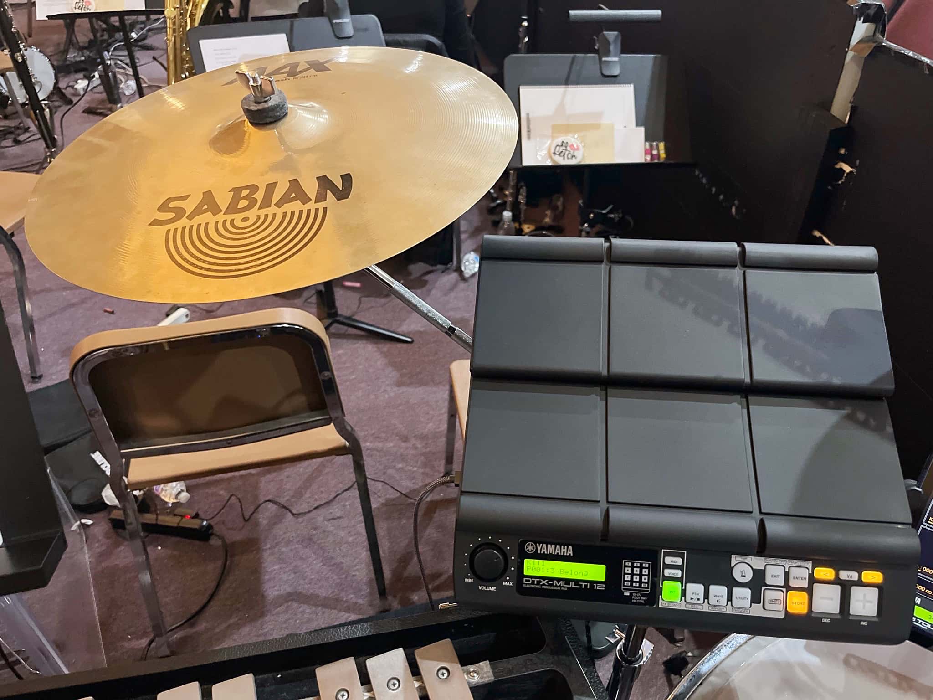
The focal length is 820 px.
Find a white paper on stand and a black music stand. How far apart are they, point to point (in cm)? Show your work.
White paper on stand: pixel (583, 112), depth: about 212.7 cm
Black music stand: pixel (298, 43), depth: about 216.8 cm
Gap in the image plane: about 77.2 cm
Depth gap = 216.8 - 212.7 = 4.1 cm
Straight-line distance = sqrt(gap in the image plane^2 + depth gap^2) = sqrt(77.2^2 + 4.1^2) = 77.3 cm
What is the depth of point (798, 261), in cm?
108.1
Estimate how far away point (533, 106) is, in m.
2.12
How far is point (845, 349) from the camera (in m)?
1.05
